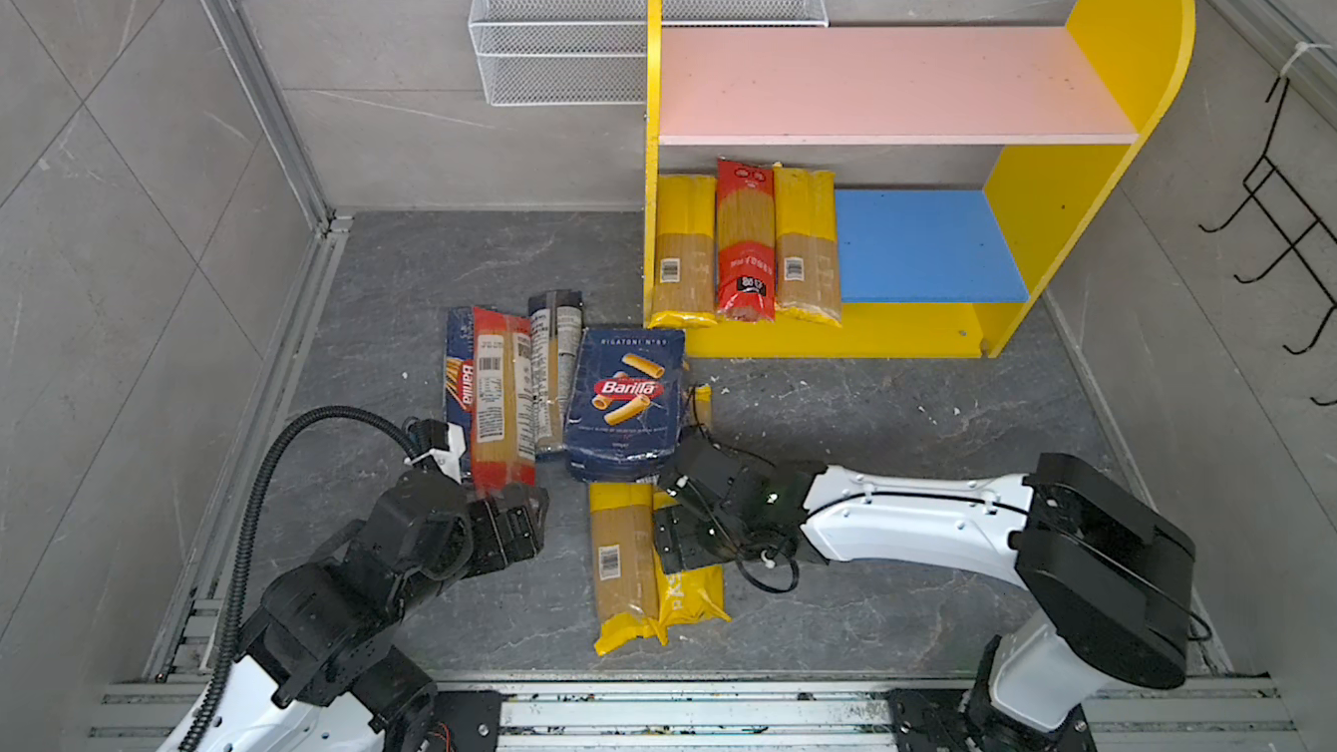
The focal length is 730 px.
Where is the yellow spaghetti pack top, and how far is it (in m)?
(685, 209), 0.997 m
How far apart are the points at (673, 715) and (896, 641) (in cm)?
26.2
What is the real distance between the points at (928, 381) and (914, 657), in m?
0.367
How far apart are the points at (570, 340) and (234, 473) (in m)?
0.488
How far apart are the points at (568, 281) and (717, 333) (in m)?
0.252
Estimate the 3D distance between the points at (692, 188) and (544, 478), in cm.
44.0
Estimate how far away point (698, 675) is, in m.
0.801
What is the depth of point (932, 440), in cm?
96.8
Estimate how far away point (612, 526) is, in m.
0.865
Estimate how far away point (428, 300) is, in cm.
111.5
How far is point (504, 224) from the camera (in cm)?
121.2
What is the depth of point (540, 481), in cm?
93.0
